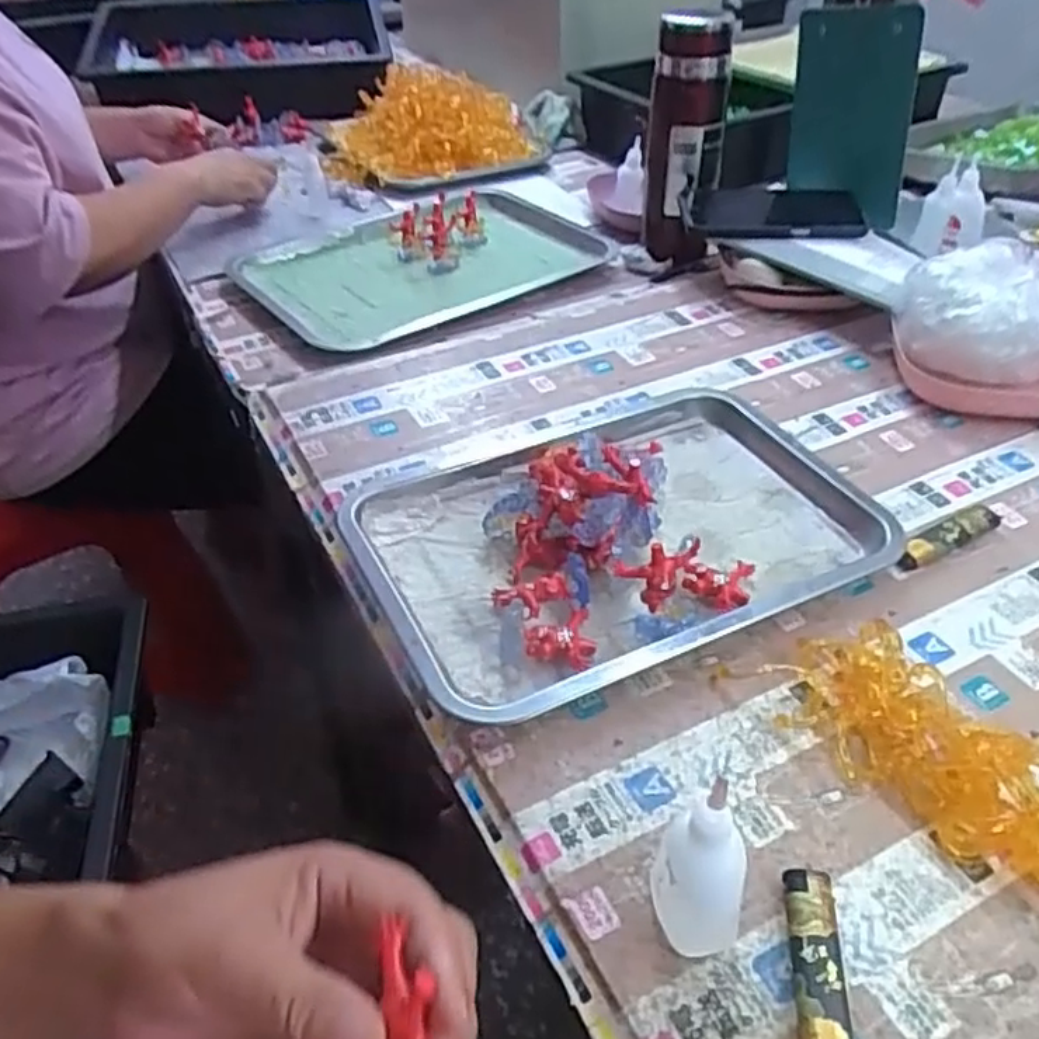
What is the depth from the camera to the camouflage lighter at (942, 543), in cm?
54.4
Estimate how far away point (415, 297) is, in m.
0.893
